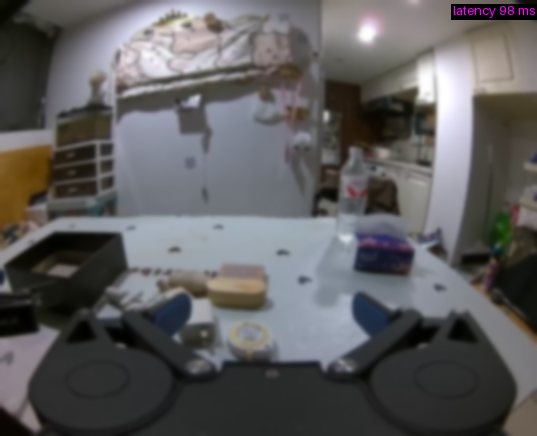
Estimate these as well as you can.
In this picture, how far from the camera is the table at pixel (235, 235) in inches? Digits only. 24.0
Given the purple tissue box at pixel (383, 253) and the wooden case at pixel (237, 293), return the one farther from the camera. purple tissue box
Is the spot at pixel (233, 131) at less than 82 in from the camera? Yes.
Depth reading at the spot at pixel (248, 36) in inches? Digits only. 38.5
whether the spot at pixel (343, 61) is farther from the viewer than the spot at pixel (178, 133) Yes.
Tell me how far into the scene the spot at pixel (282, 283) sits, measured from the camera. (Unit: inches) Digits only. 16.0
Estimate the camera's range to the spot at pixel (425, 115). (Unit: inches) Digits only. 85.6
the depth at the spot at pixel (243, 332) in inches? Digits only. 10.5
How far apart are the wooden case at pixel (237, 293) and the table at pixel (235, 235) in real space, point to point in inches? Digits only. 11.4
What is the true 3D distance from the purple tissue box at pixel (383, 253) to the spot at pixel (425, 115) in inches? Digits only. 104.5
